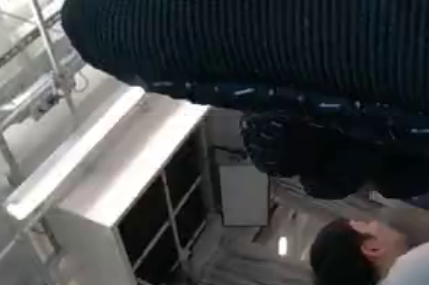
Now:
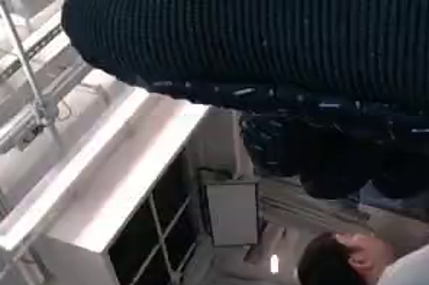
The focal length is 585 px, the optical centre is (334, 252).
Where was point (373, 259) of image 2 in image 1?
[386, 248]
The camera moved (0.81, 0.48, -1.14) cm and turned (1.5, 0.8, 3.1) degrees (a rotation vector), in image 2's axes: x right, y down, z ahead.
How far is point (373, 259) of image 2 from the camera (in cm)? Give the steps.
Match in image 1: (386, 248)
Lens distortion: small
Corrected for the turn = (386, 248) rotated by (-1.5, -0.8, -3.1) degrees = (378, 261)
Disparity in x = 378 - 373 = 5 px, too small to triangulate
Depth ≈ 115.9 cm
